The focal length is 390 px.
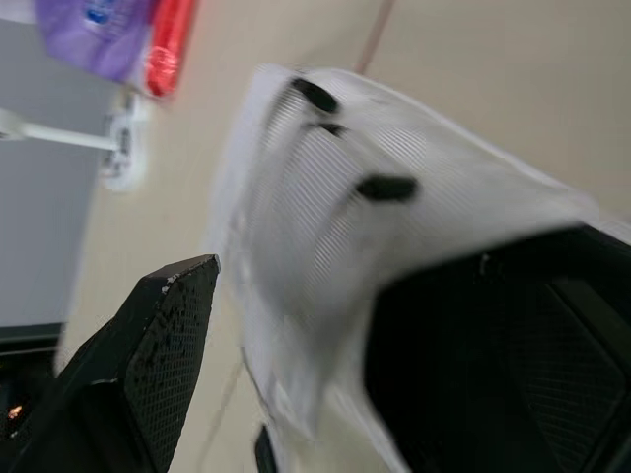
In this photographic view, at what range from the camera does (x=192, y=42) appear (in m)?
0.310

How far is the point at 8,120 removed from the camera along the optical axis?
33.2cm

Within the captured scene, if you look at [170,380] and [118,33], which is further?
[118,33]

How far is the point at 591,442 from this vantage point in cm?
6.4

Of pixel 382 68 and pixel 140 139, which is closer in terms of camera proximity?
pixel 382 68

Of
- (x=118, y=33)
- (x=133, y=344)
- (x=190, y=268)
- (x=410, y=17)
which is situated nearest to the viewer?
(x=133, y=344)

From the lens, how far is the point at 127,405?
0.058 m

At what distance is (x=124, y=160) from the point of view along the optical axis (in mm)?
383

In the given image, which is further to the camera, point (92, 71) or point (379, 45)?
point (92, 71)

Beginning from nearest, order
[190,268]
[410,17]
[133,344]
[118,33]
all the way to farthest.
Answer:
1. [133,344]
2. [190,268]
3. [410,17]
4. [118,33]

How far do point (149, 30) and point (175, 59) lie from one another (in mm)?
45

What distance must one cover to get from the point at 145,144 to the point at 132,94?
6.7 cm

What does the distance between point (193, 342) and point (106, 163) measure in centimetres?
40.0

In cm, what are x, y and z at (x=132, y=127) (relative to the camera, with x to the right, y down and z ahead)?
(-18.3, -10.8, 38.0)

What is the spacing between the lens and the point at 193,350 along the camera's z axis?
85mm

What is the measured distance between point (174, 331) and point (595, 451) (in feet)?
0.248

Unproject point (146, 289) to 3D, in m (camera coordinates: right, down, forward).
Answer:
(-0.032, 0.010, 0.072)

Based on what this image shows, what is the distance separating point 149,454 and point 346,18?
182 mm

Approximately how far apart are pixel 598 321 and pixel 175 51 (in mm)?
346

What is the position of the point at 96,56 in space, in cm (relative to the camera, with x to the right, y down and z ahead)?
(-19.1, -15.5, 32.9)

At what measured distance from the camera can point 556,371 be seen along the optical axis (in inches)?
2.85

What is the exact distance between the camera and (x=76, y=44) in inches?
12.48

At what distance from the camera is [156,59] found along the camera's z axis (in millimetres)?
325
